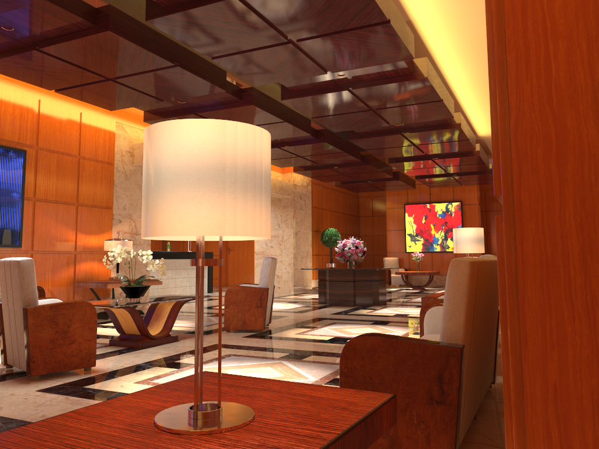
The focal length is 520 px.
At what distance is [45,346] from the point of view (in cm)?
410

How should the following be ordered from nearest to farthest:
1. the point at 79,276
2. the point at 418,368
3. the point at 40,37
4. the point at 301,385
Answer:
the point at 301,385
the point at 418,368
the point at 40,37
the point at 79,276

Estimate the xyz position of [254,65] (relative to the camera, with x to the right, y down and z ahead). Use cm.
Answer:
(-54, -168, 629)

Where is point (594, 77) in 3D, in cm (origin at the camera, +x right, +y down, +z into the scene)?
(65, -28, 114)

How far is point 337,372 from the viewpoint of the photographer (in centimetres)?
431

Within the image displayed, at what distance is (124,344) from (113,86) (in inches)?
137

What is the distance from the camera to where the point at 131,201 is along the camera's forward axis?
9.82 m

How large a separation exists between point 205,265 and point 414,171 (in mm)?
13242

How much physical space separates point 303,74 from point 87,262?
16.3ft

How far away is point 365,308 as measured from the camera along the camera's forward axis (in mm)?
9802

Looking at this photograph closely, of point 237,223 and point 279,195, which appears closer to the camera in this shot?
point 237,223

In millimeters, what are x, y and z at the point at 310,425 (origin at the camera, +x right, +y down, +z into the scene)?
(28, 538, 1255)

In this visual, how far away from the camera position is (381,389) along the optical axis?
2.31m

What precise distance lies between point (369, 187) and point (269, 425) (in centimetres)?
1610

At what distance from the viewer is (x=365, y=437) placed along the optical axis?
132 centimetres

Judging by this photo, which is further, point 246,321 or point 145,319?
point 246,321

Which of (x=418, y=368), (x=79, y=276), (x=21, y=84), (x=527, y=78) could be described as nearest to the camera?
(x=527, y=78)

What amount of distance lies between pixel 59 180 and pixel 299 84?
419cm

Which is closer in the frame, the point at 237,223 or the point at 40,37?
the point at 237,223

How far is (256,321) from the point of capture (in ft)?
21.7

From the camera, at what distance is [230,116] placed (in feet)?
28.0

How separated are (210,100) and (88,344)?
15.1ft

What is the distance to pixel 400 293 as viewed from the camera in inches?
552
